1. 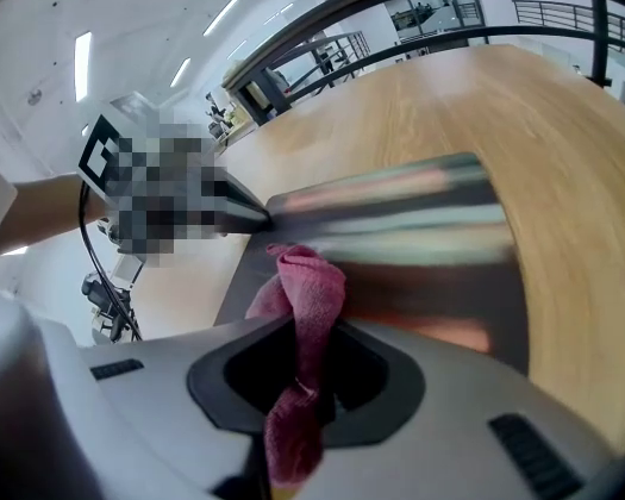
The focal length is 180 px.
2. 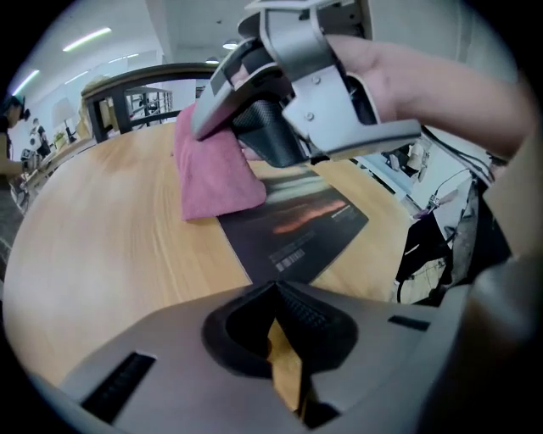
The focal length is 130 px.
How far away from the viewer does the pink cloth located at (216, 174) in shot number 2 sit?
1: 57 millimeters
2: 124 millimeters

2

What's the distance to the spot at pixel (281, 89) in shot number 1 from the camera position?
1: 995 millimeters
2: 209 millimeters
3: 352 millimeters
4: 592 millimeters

4

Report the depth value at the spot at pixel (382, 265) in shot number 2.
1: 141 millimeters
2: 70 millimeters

1

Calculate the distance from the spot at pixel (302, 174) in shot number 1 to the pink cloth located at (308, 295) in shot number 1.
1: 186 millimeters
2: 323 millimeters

1

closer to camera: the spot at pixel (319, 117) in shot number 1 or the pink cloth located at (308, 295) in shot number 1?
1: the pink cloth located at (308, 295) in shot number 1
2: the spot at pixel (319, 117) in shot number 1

1

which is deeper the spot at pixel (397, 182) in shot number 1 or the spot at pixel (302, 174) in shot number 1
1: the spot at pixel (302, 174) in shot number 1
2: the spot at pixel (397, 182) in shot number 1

1

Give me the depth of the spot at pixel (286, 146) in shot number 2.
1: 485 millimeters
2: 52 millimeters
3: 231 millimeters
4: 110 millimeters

4

